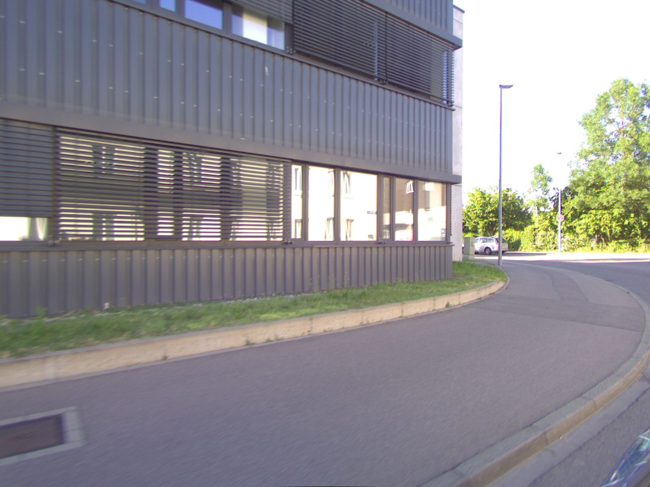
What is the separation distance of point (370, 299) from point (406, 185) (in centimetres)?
592

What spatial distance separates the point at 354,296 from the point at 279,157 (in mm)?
2838

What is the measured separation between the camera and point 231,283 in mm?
7185

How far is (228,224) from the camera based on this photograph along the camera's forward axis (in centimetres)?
699

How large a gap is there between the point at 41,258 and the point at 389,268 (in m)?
6.64

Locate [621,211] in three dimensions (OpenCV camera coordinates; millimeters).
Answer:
(23559, -2463, 31761)

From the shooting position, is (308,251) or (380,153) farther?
(380,153)

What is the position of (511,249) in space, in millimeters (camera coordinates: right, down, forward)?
(18145, 538, 38989)

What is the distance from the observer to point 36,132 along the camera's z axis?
537cm

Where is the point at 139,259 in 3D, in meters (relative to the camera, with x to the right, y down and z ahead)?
(-2.86, 0.24, 6.25)

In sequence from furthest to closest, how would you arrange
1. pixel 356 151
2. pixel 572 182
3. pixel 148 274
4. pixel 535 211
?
pixel 535 211 > pixel 572 182 > pixel 356 151 > pixel 148 274

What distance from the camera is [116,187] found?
6048 millimetres

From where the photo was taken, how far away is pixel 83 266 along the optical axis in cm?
579

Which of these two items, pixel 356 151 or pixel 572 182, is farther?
pixel 572 182

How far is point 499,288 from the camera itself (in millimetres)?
10514

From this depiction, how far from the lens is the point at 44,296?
5.53 m

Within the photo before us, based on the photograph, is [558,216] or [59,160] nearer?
[59,160]

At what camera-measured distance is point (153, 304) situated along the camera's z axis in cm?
634

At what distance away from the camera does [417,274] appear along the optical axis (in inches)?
393

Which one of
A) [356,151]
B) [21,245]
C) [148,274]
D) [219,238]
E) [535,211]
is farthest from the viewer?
[535,211]

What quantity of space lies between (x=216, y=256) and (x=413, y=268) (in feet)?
16.6

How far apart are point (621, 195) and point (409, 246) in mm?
30065

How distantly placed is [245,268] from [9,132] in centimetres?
382
